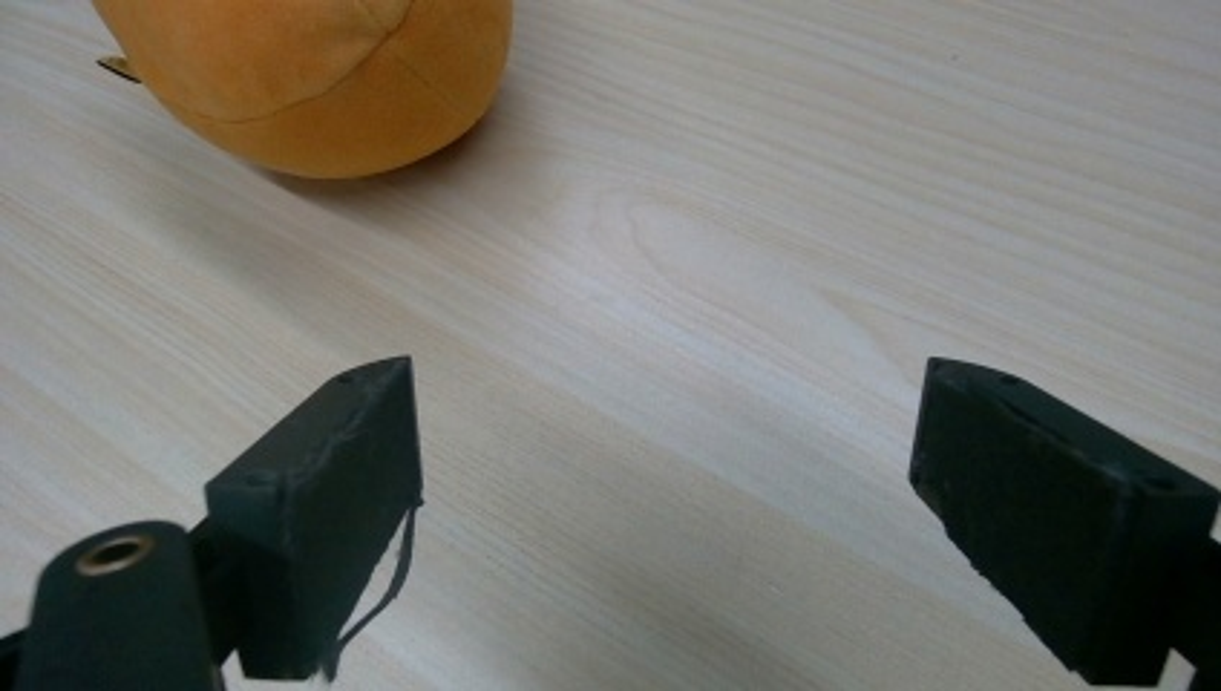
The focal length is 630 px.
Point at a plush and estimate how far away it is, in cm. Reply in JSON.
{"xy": [329, 87], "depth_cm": 16.5}
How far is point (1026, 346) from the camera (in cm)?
18.6
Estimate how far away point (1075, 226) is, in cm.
20.5
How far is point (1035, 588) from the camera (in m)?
0.074
